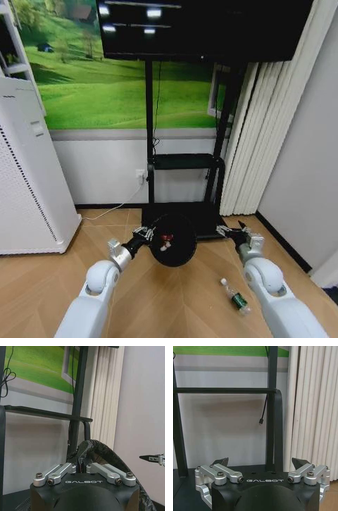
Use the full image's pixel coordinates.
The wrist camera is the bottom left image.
what's the real distance the point at <18, 439> to the grey wall @ <154, 398>
Measure in cm.

103.3cm

Work out how far the grey wall @ <154, 398> is from the camera's viewpoint. Measure in cm.

107.7cm

When you look at this photo, can you tell me which of the two, the point at <128, 374> or the point at <94, 382>, is positioned farther away from the camera that took it?

the point at <128, 374>

Say the depth of the point at <116, 420>. Measure in cm.

128.7cm

Need to know the nearer one: the point at <18, 439> or the point at <64, 448>.

the point at <18, 439>

